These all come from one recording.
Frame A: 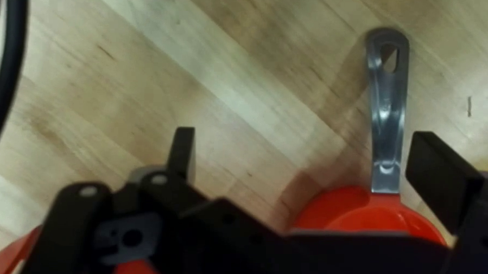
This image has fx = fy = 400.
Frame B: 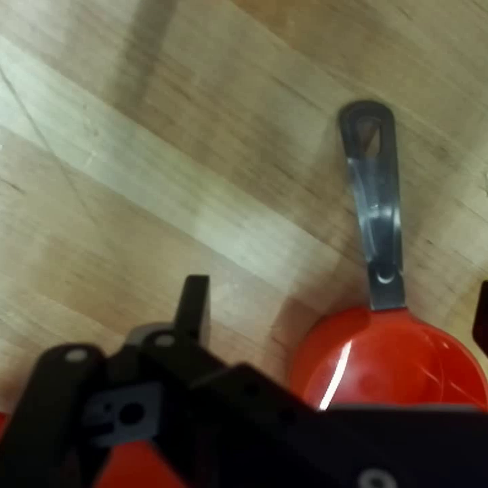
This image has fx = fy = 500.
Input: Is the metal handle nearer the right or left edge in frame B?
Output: Right
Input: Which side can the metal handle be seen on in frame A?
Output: Right
